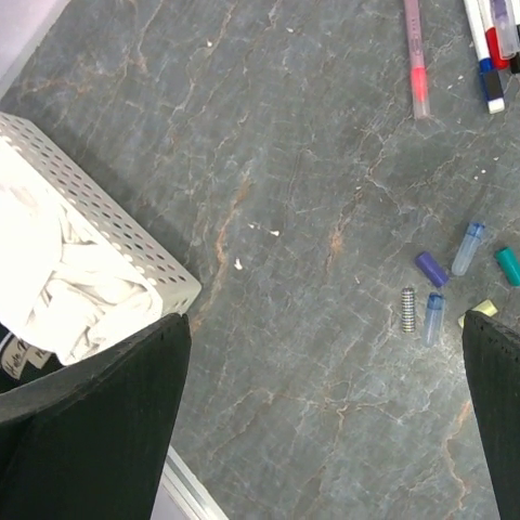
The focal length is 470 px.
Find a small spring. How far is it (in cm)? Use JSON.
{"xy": [407, 309], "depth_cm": 39.1}
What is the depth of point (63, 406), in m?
0.078
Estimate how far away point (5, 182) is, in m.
0.396
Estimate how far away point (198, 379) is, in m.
0.457
